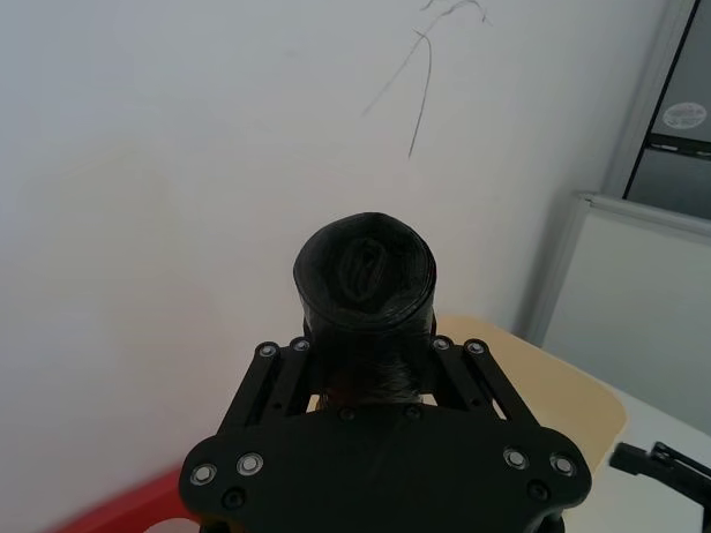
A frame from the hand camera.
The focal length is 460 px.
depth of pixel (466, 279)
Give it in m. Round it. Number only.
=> 0.63
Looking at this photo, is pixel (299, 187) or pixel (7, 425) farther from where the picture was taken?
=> pixel (299, 187)
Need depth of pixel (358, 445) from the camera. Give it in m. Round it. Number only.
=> 0.11
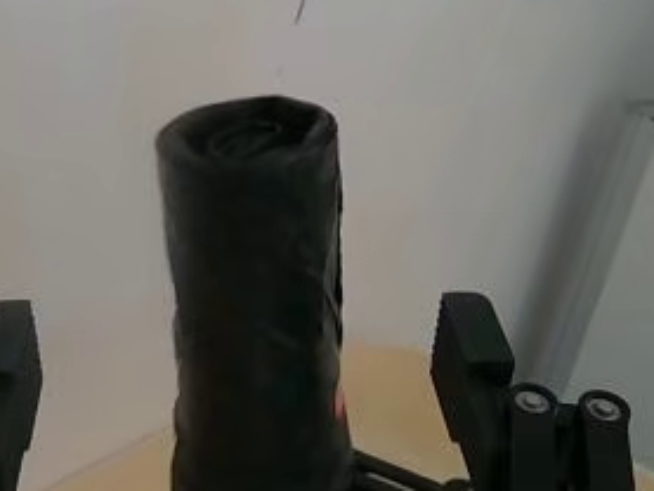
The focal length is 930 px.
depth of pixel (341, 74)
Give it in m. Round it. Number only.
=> 0.49
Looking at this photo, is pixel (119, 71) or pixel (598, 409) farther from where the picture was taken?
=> pixel (119, 71)
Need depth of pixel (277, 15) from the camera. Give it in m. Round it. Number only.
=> 0.43
